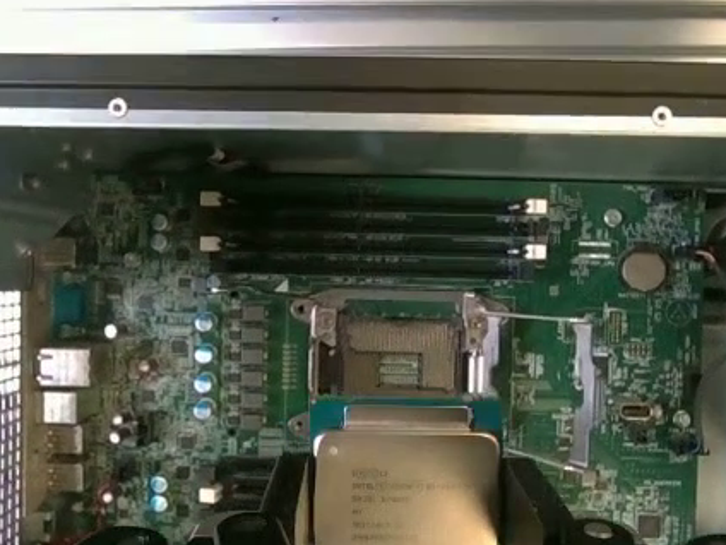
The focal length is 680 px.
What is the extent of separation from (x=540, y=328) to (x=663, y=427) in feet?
0.245

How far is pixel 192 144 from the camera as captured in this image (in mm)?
273

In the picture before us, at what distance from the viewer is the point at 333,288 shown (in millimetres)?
319

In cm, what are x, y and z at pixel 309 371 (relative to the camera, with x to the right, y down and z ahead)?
(-2.6, 4.7, 31.9)

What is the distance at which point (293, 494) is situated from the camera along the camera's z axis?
0.123 metres

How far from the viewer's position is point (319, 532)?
5.46 inches

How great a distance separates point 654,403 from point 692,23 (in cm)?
19.1

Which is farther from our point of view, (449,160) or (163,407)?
(163,407)

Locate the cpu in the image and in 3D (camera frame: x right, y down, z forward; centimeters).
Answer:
(404,515), at (0.9, 5.0, 13.8)

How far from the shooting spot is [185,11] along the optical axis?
0.345 metres

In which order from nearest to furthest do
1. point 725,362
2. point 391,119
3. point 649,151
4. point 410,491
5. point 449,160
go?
point 410,491, point 391,119, point 649,151, point 449,160, point 725,362

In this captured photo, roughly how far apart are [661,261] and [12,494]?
30.6 centimetres

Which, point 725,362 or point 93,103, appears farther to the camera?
point 725,362

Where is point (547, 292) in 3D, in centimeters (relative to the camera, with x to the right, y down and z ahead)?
(8.7, 0.9, 32.0)

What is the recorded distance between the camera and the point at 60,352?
0.292 metres

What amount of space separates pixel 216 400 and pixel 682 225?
23.5 cm

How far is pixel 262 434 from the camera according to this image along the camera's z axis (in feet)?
1.049

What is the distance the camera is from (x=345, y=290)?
31.9 centimetres
